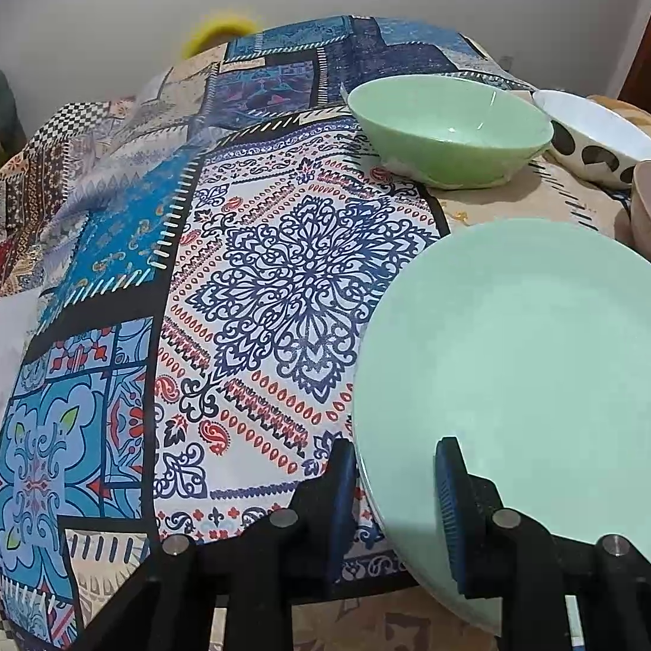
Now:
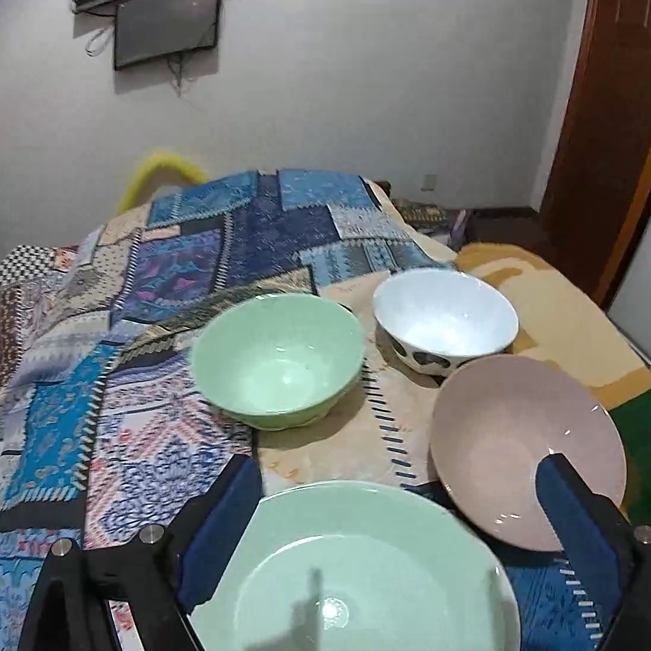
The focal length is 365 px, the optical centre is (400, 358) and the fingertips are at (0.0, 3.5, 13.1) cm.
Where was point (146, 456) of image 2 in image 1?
[264, 219]
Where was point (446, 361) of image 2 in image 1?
[617, 161]
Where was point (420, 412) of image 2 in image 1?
[596, 202]
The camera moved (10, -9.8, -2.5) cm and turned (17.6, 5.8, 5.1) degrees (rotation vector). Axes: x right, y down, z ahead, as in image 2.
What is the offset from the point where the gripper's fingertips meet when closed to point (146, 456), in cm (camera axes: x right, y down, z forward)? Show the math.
Match in image 1: (264, 219)
Lens distortion: too large to triangulate
Depth ≈ 24.7 cm
Right of the camera ≈ -21.6 cm
Down from the camera ≈ 8.3 cm
From the fingertips = (right, down, depth) - fingertips = (-21.6, 8.3, 24.7) - (0.0, 3.5, 13.1) = (-21.6, 4.8, 11.6) cm
Between the fingers? no
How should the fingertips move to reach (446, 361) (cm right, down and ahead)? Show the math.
Match in image 1: (617, 161)
Lens distortion: too large to triangulate
Depth ≈ 30.7 cm
Right of the camera = (x - centre x) * depth / focal length = (446 - 400) * 30.7 / 365 = 3.9 cm
Down from the camera = (y - centre y) * depth / focal length = (361 - 358) * 30.7 / 365 = 0.3 cm
From the fingertips = (right, down, depth) - fingertips = (3.9, 0.3, 30.7) - (0.0, 3.5, 13.1) = (3.9, -3.2, 17.6) cm
Between the fingers? no
